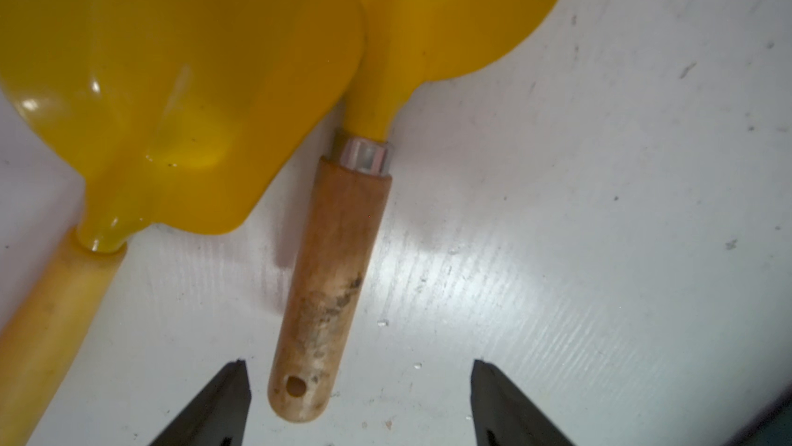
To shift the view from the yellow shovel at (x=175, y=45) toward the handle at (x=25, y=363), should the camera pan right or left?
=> left
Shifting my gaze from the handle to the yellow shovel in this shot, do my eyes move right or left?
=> right
